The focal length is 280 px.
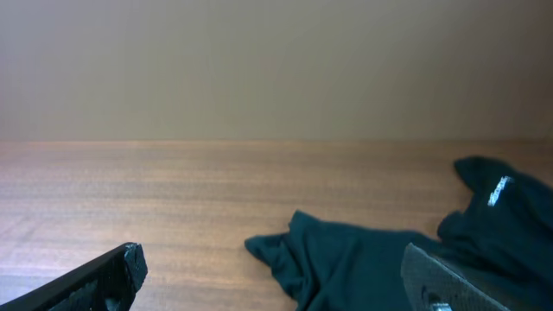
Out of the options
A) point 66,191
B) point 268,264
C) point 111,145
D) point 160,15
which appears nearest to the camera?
point 268,264

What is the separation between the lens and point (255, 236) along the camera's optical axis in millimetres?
366

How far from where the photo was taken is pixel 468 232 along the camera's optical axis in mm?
344

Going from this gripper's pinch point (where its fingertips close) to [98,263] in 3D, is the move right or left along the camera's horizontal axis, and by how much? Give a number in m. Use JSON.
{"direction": "left", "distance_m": 0.046}

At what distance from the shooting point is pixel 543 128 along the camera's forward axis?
57.8 centimetres

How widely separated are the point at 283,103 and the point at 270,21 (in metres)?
0.160

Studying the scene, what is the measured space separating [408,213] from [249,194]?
0.239m

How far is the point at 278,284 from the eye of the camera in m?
0.301

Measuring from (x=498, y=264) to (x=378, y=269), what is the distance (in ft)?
0.447

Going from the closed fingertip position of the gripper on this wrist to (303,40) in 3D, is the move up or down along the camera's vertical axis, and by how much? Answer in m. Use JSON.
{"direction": "up", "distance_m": 0.252}

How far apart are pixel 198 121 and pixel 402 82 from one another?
43.7 cm

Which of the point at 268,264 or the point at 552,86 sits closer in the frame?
the point at 268,264

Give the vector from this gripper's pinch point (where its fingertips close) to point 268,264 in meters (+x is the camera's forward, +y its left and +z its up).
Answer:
(0.228, 0.006, -0.092)

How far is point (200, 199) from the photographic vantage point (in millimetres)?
445

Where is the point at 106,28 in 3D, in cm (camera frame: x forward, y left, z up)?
(54.5, 32.9, 24.9)

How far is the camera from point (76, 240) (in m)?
0.371

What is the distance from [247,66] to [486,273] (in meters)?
0.492

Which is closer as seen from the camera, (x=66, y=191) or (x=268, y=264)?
(x=268, y=264)

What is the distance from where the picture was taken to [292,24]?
0.519 metres

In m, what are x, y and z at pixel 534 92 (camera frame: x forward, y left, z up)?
(0.545, -0.511, 0.121)

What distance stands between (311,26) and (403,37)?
17.2 cm

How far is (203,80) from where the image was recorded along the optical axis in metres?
0.584

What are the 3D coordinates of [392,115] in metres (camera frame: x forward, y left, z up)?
(0.589, -0.250, 0.083)

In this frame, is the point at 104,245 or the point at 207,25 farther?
the point at 207,25

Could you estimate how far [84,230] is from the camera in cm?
38.9

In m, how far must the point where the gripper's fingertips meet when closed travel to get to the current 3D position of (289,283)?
0.220

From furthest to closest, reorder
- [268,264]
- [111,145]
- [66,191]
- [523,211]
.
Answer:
[111,145], [66,191], [523,211], [268,264]
